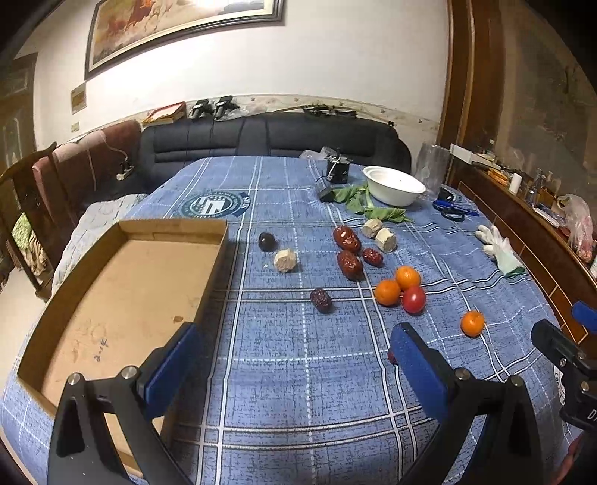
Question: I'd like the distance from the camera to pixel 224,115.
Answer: 116 cm

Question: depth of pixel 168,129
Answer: 117 cm

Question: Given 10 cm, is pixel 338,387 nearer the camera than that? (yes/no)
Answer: no

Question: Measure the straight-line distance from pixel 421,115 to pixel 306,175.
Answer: 132 cm

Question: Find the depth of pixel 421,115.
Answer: 119 cm

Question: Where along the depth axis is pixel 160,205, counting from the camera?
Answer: 39 cm

